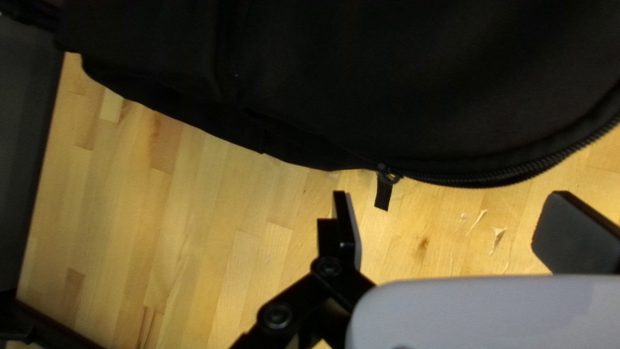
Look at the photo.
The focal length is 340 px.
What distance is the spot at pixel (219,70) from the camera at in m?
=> around 0.198 meters
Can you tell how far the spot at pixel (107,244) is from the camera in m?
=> around 0.377 meters
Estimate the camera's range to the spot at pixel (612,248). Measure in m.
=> around 0.113 meters
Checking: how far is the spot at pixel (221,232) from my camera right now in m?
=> around 0.332 meters
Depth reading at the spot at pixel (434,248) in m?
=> around 0.271 meters
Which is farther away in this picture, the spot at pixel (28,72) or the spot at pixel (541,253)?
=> the spot at pixel (28,72)
